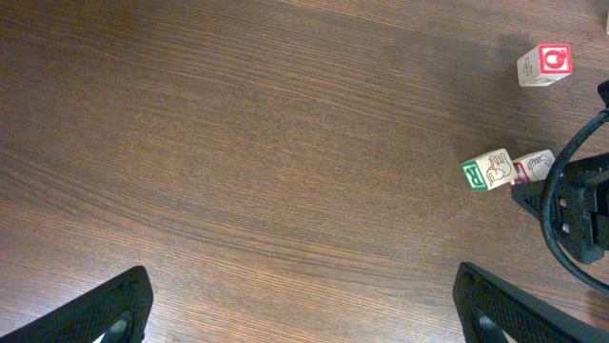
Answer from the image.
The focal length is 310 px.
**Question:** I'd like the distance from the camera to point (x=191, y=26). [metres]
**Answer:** 0.334 metres

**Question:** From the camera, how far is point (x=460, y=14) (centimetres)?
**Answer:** 33.2 centimetres

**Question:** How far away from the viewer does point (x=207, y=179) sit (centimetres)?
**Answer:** 31.4 centimetres

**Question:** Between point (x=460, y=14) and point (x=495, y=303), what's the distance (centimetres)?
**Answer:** 34.8 centimetres

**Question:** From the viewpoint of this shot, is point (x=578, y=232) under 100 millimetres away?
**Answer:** No

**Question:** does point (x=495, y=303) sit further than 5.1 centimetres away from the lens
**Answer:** Yes

